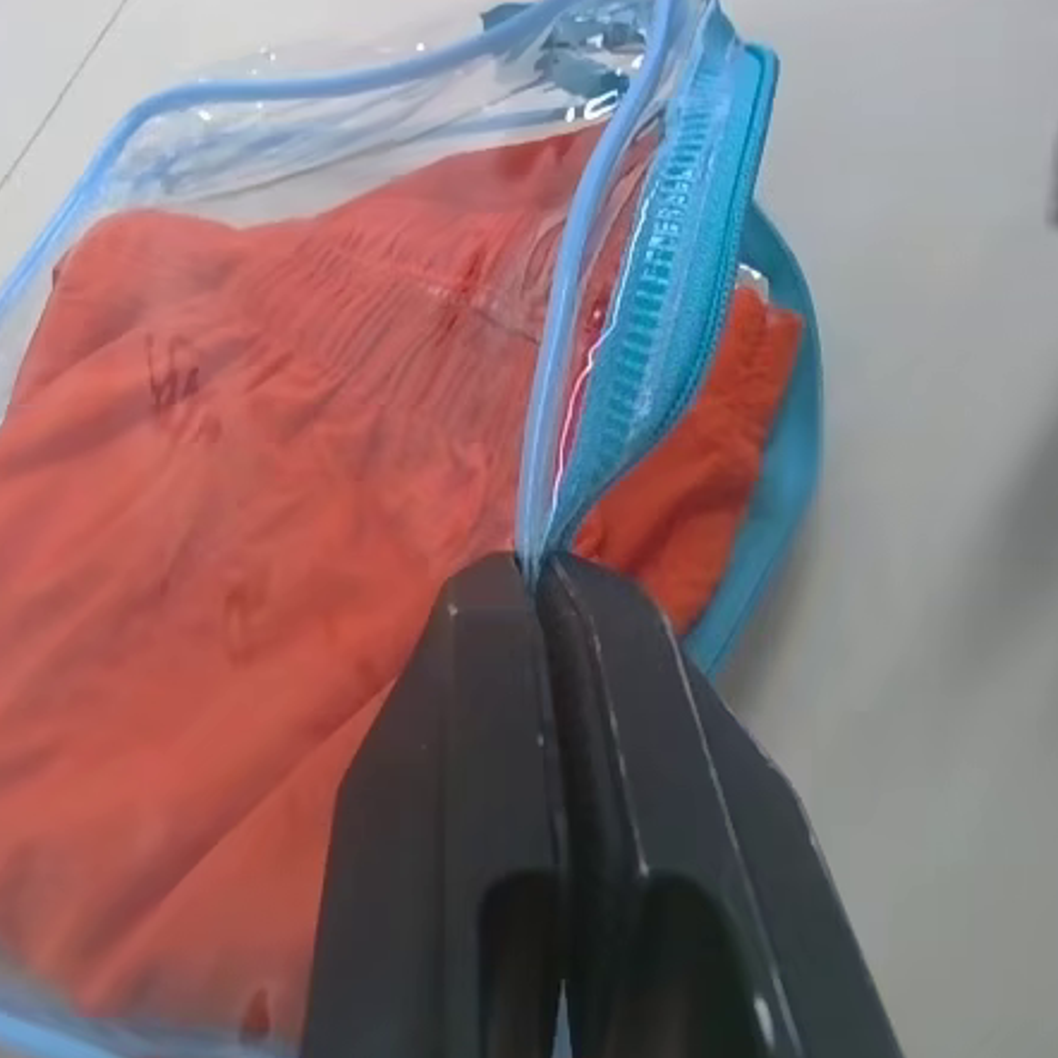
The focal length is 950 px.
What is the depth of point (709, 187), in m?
0.11
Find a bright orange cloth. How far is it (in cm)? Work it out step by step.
Pixel: (135, 637)
Endpoints: (17, 954), (339, 206)
Size in pixels = √((339 − 17)² + (954 − 206)²) = 814 px
Actual size ≈ 16.0 cm
Depth = focal length × actual size / size in pixels = 950 × 16.0 / 814 = 18.7 cm
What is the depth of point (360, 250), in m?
0.20
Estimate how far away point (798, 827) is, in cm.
6.1
